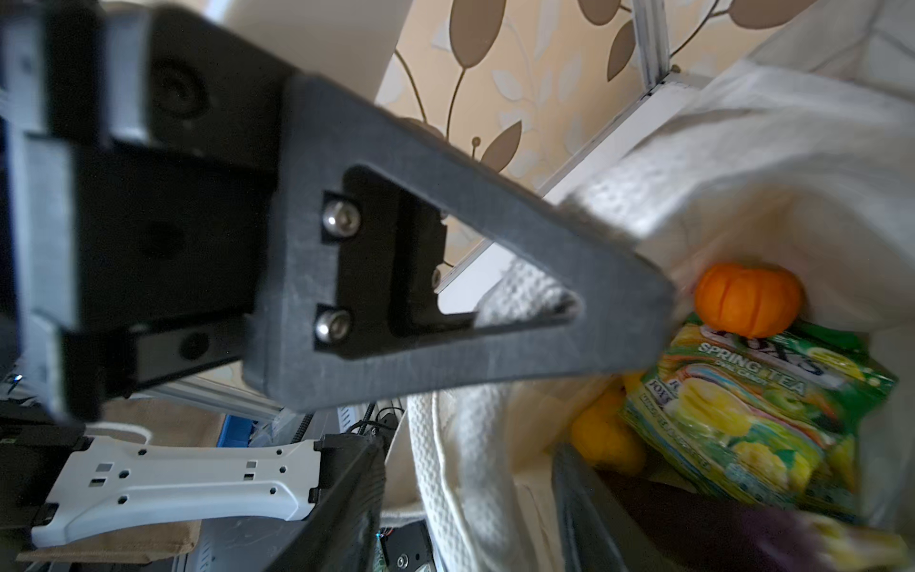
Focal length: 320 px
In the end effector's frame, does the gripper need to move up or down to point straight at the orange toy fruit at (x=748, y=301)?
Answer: down
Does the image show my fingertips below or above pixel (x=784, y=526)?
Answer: above
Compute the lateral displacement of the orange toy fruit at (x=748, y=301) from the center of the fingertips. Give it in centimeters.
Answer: right 23.4
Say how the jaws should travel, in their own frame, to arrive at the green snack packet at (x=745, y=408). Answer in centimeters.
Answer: right 21.4, down 10.7 and forward 11.4
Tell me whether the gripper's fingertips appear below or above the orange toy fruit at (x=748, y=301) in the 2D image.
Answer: below
